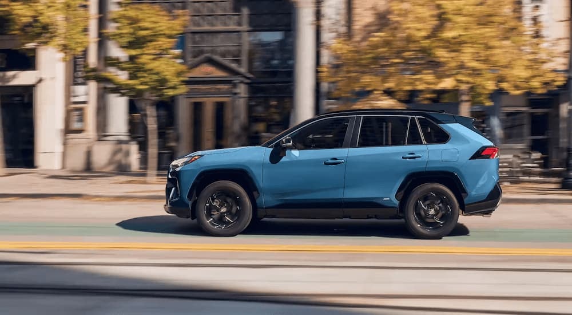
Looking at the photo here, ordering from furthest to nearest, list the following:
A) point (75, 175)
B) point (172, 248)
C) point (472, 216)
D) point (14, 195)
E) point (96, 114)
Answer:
point (96, 114) → point (75, 175) → point (14, 195) → point (472, 216) → point (172, 248)

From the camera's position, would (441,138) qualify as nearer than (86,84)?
Yes

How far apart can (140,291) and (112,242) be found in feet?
9.66

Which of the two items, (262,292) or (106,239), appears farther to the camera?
(106,239)

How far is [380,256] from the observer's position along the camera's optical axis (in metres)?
7.68

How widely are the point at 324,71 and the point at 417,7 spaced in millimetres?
2762

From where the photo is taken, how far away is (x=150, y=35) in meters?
16.9

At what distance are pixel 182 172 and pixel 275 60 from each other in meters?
13.9

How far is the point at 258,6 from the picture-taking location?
22.8 meters

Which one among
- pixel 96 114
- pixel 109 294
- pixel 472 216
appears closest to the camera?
pixel 109 294

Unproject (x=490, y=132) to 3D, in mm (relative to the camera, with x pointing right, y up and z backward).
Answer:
(5655, 688, -19453)

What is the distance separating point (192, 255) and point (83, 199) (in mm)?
7569

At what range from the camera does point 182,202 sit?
30.2 ft

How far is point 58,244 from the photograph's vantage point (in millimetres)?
8484

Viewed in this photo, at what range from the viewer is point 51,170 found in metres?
22.3

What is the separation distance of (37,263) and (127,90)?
10.9 m

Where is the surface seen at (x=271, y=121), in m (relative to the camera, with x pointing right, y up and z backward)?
(-0.45, 1.15, -22.70)

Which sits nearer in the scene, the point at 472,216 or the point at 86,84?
the point at 472,216

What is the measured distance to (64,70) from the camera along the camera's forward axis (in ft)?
79.2

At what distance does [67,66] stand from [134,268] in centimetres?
1853

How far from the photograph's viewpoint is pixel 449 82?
15117 mm

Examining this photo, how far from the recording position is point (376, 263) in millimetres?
7230

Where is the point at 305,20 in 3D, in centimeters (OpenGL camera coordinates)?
(55, 382, -1959)
